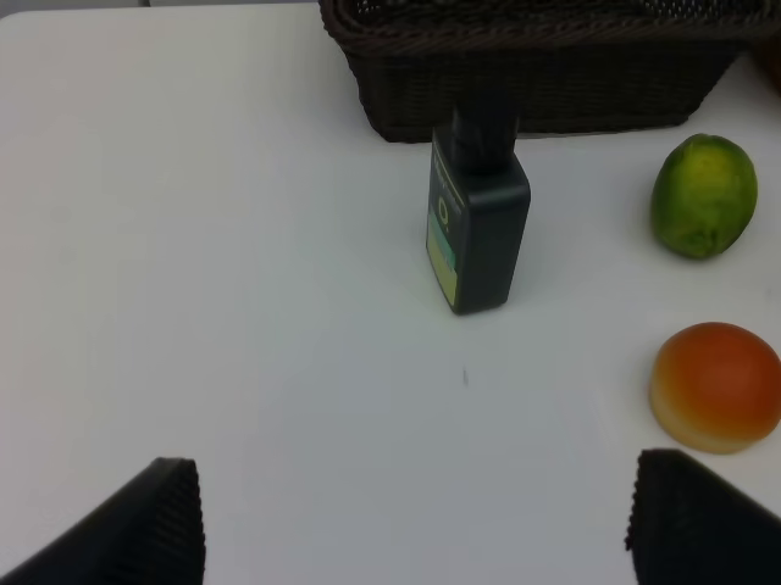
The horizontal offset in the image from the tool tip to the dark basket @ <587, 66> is twelve centimetres right.
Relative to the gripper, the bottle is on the right.
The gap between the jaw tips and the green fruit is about thirty-six centimetres.
